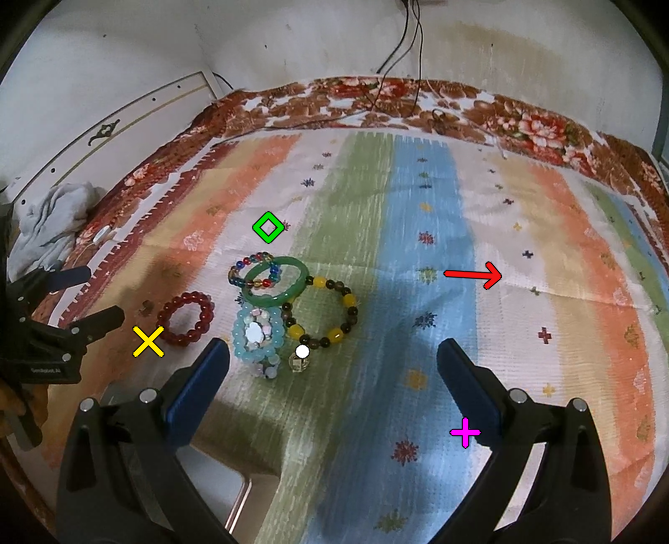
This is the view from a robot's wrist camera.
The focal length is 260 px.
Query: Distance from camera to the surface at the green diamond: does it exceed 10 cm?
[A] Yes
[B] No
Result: A
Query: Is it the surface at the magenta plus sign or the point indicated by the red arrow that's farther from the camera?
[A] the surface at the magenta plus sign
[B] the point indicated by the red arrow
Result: B
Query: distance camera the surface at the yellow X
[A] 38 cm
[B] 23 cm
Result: B
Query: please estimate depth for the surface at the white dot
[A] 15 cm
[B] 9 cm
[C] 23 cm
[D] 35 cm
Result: C
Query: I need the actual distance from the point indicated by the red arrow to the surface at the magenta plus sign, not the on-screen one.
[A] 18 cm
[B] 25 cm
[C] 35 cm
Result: A
